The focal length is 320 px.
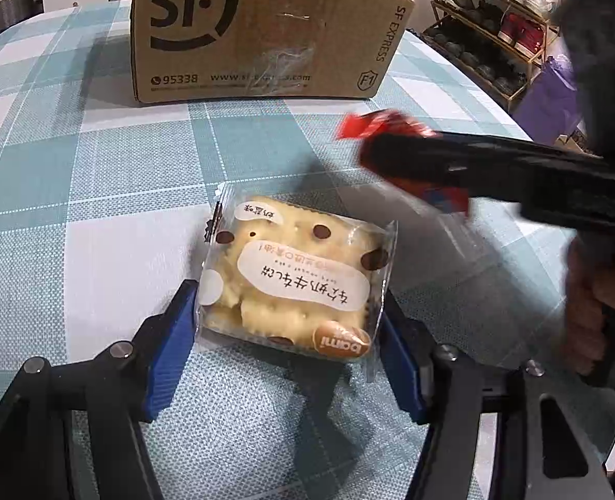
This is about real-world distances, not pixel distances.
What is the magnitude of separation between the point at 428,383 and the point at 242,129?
0.580ft

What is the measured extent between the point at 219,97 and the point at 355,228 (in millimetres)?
140

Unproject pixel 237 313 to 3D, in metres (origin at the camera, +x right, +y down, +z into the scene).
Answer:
(-0.023, 0.021, 0.102)

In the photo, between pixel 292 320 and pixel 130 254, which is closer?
pixel 292 320

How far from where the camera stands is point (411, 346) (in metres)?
0.09

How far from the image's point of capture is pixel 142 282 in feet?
0.41

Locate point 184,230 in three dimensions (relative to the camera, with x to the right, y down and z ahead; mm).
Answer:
(-59, -9, 145)

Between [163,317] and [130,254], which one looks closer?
[163,317]

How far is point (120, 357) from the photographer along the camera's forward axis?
0.226ft

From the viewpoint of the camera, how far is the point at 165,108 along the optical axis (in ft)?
0.60

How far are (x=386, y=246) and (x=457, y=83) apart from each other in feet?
1.27

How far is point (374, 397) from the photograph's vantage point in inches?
4.85

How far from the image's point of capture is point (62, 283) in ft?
0.37

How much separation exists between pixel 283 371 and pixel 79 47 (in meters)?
0.36

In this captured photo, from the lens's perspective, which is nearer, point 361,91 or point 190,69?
point 190,69

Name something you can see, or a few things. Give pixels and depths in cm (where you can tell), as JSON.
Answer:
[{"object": "purple bag", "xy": [547, 98], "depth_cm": 115.1}, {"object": "red packet", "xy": [376, 126]}, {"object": "shoe rack", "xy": [495, 19], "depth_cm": 128.2}, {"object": "checked tablecloth", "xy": [34, 190], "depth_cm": 13.0}, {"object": "open SF cardboard box", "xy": [263, 35], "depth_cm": 15.7}]

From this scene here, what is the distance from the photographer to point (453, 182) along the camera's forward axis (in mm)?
105

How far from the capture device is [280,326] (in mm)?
99
